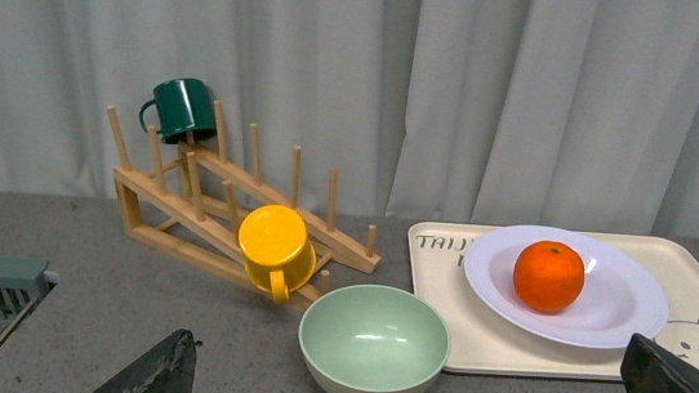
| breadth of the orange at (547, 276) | 7.3 centimeters |
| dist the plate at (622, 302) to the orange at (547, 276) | 13.4 centimeters |
